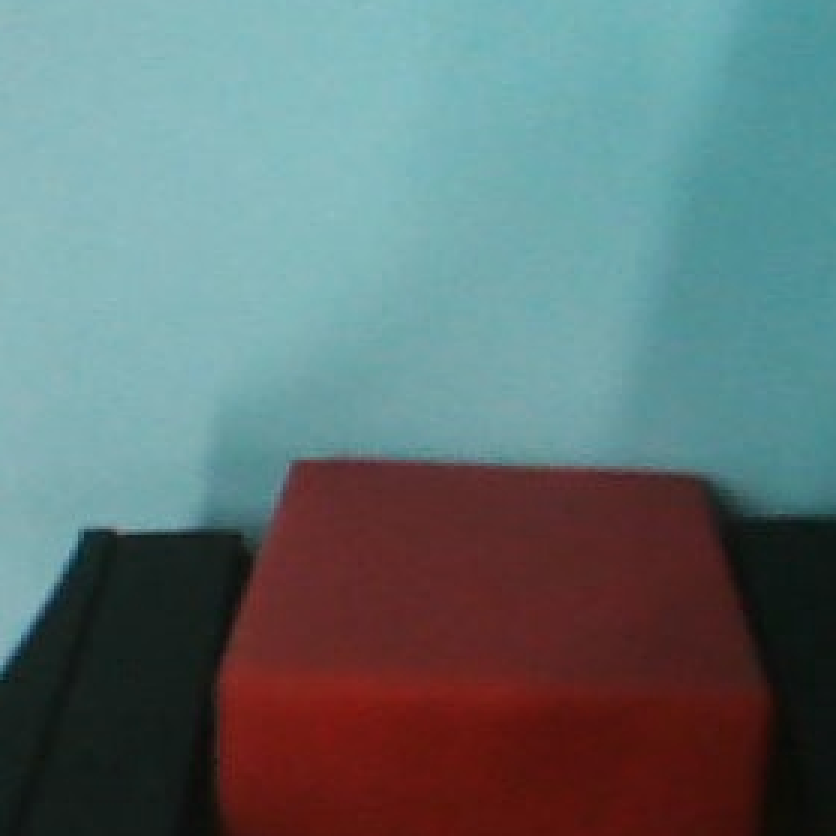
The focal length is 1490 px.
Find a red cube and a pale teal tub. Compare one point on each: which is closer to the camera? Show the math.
Red cube: pixel (494, 708), depth ≈ 8.8 cm
Pale teal tub: pixel (272, 4), depth ≈ 12.4 cm
Comparison: 8.8 < 12.4
Closer: red cube
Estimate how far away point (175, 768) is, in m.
0.09
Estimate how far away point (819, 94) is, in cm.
12.4
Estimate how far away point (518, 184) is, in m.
0.13
